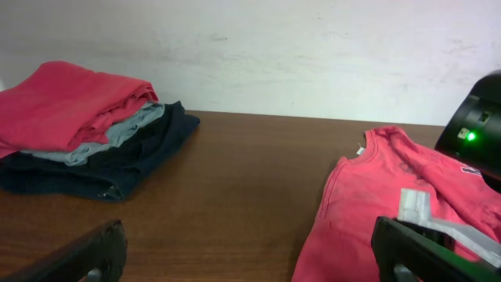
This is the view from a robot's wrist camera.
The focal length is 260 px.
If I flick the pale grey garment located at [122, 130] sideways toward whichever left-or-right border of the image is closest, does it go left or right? left
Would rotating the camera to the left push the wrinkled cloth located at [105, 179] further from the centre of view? no
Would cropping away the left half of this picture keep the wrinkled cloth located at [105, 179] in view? no
